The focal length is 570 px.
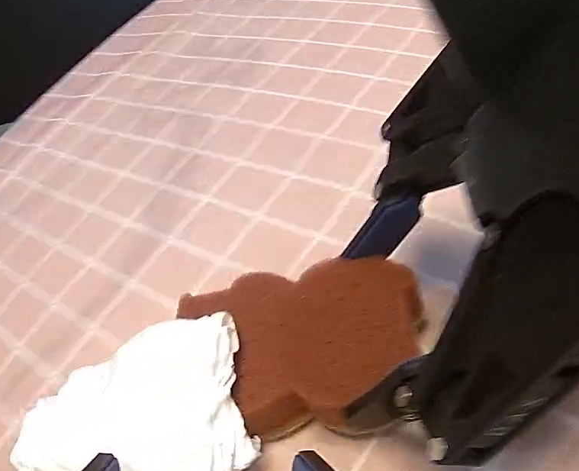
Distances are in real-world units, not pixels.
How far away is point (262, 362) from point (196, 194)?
171 millimetres

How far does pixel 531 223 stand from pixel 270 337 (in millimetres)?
137

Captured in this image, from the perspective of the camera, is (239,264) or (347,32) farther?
(347,32)

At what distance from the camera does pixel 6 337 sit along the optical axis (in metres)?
0.338

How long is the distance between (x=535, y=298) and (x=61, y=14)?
2.253 feet

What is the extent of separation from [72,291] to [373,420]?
0.226 m

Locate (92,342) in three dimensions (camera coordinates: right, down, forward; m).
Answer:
(-0.113, 0.060, 0.311)

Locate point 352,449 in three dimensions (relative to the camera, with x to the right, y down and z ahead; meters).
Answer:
(0.028, 0.088, 0.227)

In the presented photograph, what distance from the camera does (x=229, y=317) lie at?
0.243 m

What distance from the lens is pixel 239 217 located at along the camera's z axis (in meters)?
0.344

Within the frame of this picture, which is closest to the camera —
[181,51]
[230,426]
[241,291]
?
[230,426]

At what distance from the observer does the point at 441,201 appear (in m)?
0.306

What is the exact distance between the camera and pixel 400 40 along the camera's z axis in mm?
428

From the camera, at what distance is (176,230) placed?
353mm

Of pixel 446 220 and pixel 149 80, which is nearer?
pixel 446 220

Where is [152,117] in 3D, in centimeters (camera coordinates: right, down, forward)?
(-11.0, -10.0, 45.8)

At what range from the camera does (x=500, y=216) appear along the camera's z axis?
130 millimetres

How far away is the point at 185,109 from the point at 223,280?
0.632ft

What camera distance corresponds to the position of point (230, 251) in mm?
327

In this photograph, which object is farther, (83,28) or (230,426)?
(83,28)

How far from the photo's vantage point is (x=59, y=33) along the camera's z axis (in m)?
0.643

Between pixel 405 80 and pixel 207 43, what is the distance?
0.217 m

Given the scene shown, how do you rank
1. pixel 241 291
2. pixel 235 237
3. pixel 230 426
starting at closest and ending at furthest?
pixel 230 426, pixel 241 291, pixel 235 237
